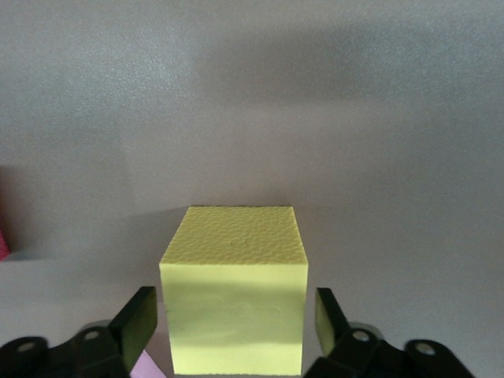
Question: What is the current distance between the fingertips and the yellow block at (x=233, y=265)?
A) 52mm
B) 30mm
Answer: A) 52mm

